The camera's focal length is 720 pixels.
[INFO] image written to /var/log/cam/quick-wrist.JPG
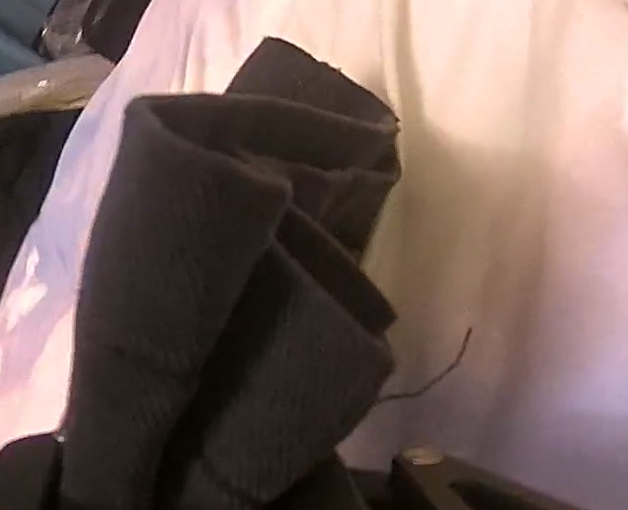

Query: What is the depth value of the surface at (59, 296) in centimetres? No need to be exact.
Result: About 46 cm
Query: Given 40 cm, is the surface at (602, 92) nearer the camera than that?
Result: Yes
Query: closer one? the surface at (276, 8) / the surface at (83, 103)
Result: The surface at (276, 8)
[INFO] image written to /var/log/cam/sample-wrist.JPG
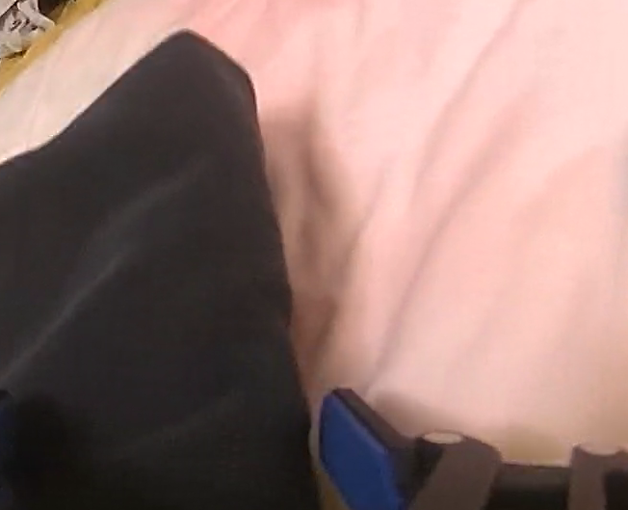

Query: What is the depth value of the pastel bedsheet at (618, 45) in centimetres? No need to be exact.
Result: About 19 cm
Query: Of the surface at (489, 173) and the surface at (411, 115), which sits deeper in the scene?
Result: The surface at (411, 115)
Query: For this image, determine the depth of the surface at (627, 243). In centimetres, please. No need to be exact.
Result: About 16 cm
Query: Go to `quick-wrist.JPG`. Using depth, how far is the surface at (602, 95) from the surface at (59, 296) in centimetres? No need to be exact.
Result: About 38 cm
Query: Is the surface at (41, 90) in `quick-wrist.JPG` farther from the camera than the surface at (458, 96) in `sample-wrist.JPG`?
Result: Yes
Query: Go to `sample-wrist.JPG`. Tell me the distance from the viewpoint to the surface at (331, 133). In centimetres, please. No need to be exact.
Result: About 24 cm
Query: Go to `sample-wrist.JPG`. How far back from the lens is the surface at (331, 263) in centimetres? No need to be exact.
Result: About 21 cm
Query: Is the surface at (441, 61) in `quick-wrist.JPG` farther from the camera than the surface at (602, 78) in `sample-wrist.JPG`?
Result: Yes
